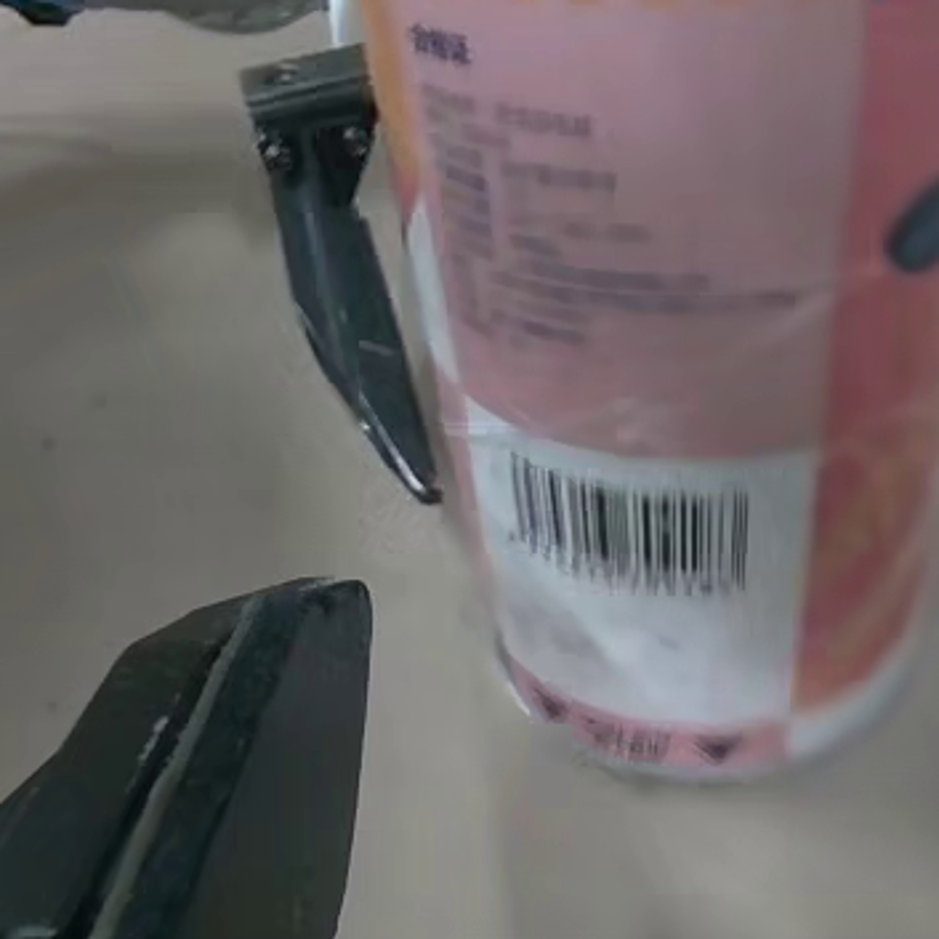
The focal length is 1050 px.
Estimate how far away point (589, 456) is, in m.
0.101
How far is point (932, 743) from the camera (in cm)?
13.0
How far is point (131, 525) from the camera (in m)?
0.165
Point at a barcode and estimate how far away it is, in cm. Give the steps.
Pixel: (634, 538)
Endpoints: (516, 514), (745, 550)
Size in the image = √((745 - 516)² + (550 - 514)²) = 232 px
Actual size ≈ 2.4 cm
Depth = focal length · actual size / size in the image = 1050 · 2.4 / 232 = 10.9 cm
